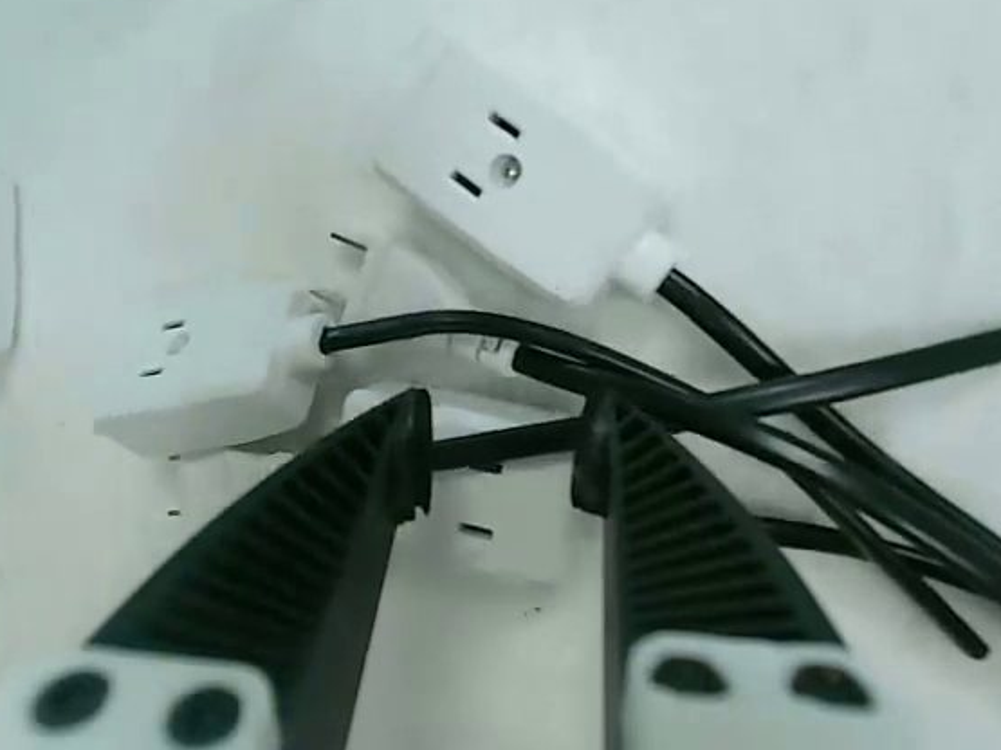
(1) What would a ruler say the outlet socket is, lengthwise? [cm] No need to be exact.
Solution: roughly 5 cm
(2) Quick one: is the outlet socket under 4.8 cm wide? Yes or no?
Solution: yes
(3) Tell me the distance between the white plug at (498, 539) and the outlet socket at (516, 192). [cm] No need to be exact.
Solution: roughly 6 cm
